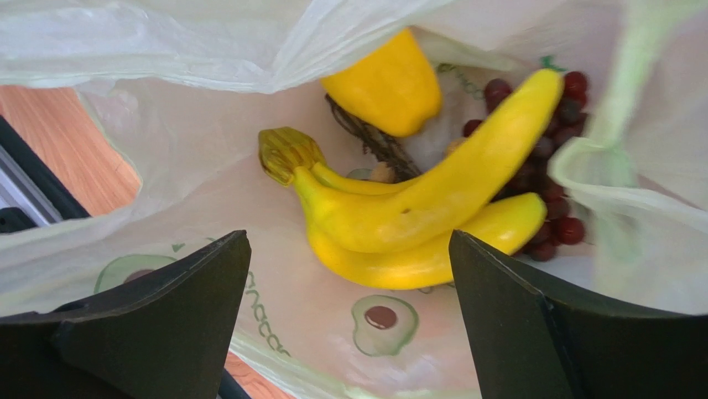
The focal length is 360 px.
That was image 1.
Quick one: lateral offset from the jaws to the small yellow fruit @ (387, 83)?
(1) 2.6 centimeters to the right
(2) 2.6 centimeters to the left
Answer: (1) 2.6 centimeters to the right
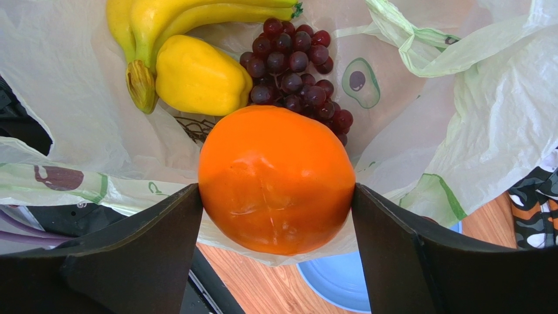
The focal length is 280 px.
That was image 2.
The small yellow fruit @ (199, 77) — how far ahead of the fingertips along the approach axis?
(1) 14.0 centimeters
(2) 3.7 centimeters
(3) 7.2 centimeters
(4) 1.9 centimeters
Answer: (1) 14.0 centimeters
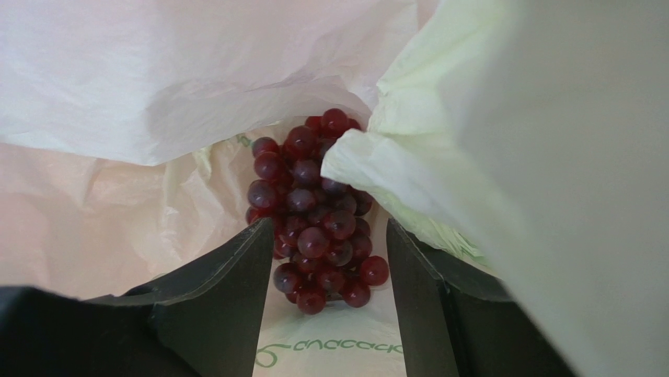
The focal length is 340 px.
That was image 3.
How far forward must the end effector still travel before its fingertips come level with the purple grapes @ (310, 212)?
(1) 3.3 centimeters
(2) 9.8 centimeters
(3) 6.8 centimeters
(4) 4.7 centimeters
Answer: (4) 4.7 centimeters
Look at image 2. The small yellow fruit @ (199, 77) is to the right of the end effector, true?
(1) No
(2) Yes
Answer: (1) No
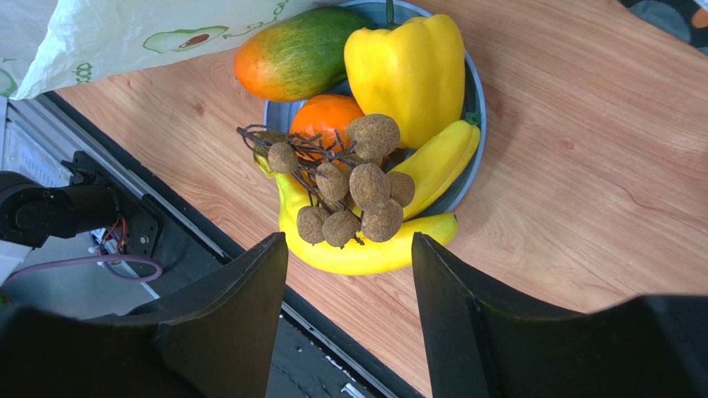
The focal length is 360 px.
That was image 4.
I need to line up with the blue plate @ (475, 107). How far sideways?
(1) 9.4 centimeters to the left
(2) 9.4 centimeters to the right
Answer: (2) 9.4 centimeters to the right
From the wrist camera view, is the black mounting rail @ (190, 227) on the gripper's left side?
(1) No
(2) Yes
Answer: (2) Yes
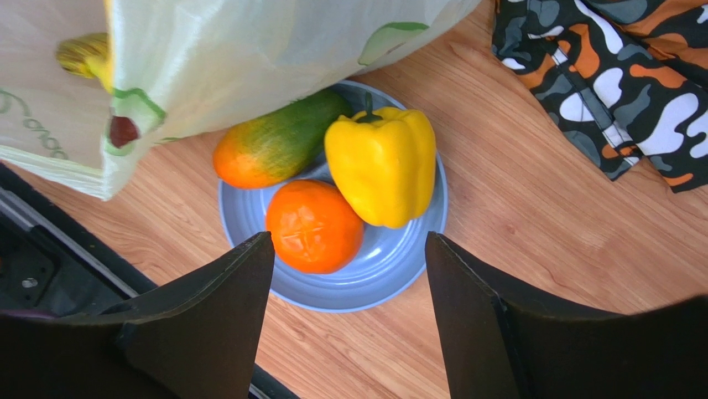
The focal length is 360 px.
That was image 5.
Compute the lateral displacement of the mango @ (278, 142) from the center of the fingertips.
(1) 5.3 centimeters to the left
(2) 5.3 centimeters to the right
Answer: (1) 5.3 centimeters to the left
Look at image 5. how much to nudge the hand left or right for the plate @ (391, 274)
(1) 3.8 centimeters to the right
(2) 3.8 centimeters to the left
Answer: (1) 3.8 centimeters to the right
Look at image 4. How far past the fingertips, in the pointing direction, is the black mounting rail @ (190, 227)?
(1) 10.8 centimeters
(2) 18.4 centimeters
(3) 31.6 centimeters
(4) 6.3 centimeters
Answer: (2) 18.4 centimeters
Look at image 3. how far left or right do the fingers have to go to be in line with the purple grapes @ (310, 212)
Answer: 1.2 centimeters to the left
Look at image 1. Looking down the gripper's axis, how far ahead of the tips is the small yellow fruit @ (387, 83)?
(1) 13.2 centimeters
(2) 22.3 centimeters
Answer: (1) 13.2 centimeters
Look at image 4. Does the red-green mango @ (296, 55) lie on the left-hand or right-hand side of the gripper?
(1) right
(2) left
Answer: (2) left
